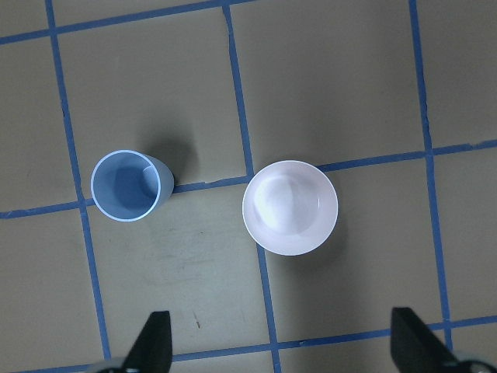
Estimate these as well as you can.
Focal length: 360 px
What's the along-axis gap between the gripper tips and the cup at (132,183) (m)? Roughly is fine. Digits only.
Answer:
0.33
Using the camera on the wrist, should the hand be nudged up or down to point right at the cup at (132,183)?
Answer:
up
In this wrist-cam shot, is the cup at (132,183) on the left or the right side of the fingers?
Answer:
left
